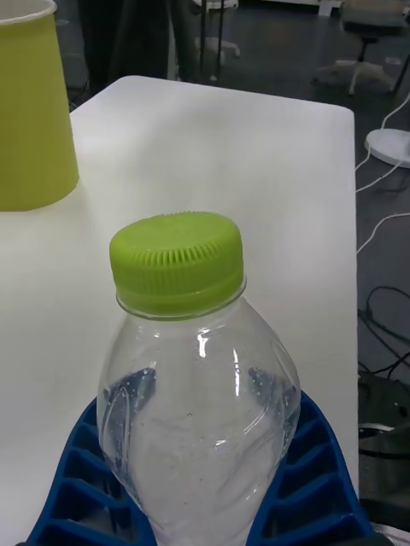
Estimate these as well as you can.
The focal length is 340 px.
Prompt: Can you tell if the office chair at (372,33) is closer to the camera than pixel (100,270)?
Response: no

